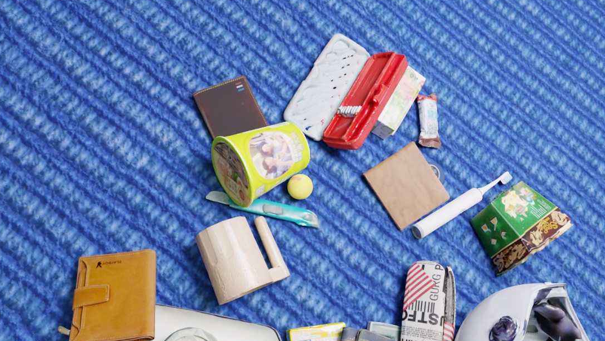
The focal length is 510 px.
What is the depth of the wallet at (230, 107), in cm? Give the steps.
Opposite edges: (218, 83), (240, 132)
Physical size ≈ 8.7 cm
Apparent size = √((240 - 218)² + (132 - 83)²) = 54 px
Depth = focal length · physical size / apparent size = 510 · 8.7 / 54 = 82.2 cm
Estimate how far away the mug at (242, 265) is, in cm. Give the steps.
Opposite edges: (206, 270), (275, 241)
Physical size ≈ 10.9 cm
Apparent size = √((275 - 206)² + (270 - 241)²) = 75 px
Depth = focal length · physical size / apparent size = 510 · 10.9 / 75 = 74.1 cm
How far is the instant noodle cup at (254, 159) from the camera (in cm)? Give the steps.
Opposite edges: (219, 182), (299, 128)
Physical size ≈ 14.7 cm
Apparent size = √((299 - 219)² + (182 - 128)²) = 97 px
Depth = focal length · physical size / apparent size = 510 · 14.7 / 97 = 77.3 cm
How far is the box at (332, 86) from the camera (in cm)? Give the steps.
Opposite edges: (352, 40), (300, 129)
Physical size ≈ 17.6 cm
Apparent size = √((352 - 300)² + (129 - 40)²) = 103 px
Depth = focal length · physical size / apparent size = 510 · 17.6 / 103 = 87.1 cm
